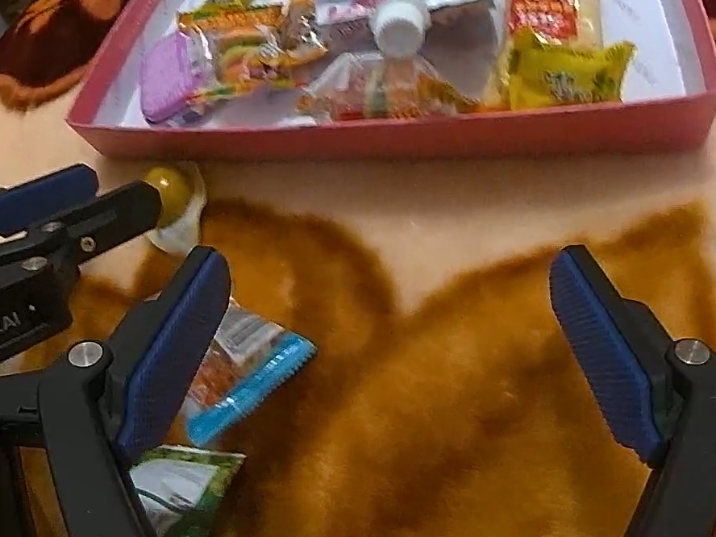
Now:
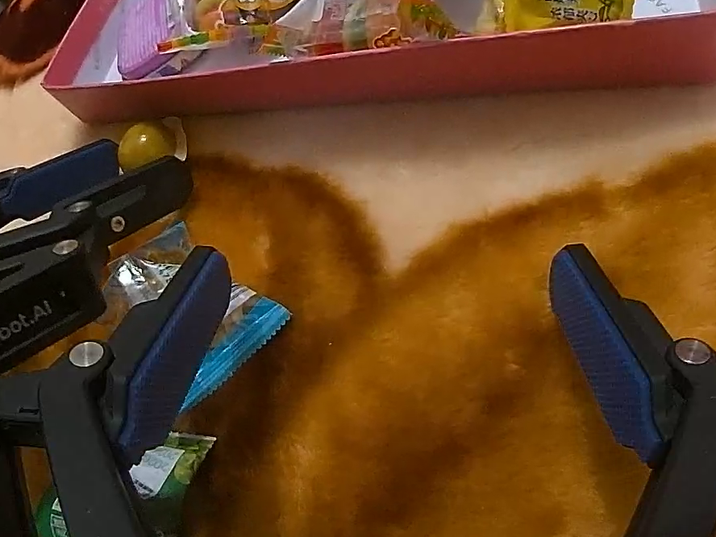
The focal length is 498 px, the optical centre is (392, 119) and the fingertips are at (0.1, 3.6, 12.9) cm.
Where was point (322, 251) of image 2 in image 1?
[341, 292]
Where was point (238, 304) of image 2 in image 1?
[267, 338]
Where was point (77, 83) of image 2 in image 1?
[101, 122]
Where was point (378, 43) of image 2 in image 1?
[397, 114]
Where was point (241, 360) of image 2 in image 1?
[271, 388]
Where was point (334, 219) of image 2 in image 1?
[351, 265]
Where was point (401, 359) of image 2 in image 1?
[410, 387]
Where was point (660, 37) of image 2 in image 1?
[644, 115]
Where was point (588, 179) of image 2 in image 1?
[575, 236]
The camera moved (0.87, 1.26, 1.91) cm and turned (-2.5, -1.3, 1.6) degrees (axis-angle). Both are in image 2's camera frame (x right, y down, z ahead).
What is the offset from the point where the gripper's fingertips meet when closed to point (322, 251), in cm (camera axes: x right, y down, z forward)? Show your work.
Match in image 1: (341, 292)
Lens distortion: small
With the camera's turn undone = (341, 292) rotated by (2.5, 1.3, -1.6) degrees = (357, 269)
Disparity in x = 357 - 322 = 35 px
Pixels from centre = 357 - 392 = -35 px
Depth = (focal length * move right - pixels from centre * move ahead) / disparity = (498 * 0.87 - (-35) * 1.91) / 35 = (433.26 - (-66.85)) / 35 = 500.11 / 35 = 14.3 cm
Right of the camera = (x - centre x) * depth / focal length = (322 - 392) * 14.3 / 498 = -2.0 cm
Down from the camera = (y - centre y) * depth / focal length = (251 - 119) * 14.3 / 498 = 3.8 cm
From the fingertips = (right, down, depth) - fingertips = (-2.0, 3.8, 14.3) - (0.1, 3.6, 12.9) = (-2.1, 0.2, 1.4) cm
Between the fingers? maybe
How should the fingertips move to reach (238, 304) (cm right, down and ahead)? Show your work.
Match in image 1: (267, 338)
Lens distortion: noticeable, but triangulation still works here
With the camera's turn undone = (267, 338) rotated by (2.5, 1.3, -1.6) degrees = (287, 315)
Disparity in x = 287 - 238 = 49 px
Pixels from centre = 287 - 392 = -105 px
Depth = (focal length * move right - pixels from centre * move ahead) / disparity = (498 * 0.87 - (-105) * 1.91) / 49 = (433.26 - (-200.55)) / 49 = 633.81 / 49 = 12.9 cm
Right of the camera ~ -4.4 cm
Down from the camera ~ 5.2 cm
From the fingertips = (right, down, depth) - fingertips = (-4.4, 5.2, 12.9) - (0.1, 3.6, 12.9) = (-4.5, 1.6, 0.0) cm
Between the fingers? maybe
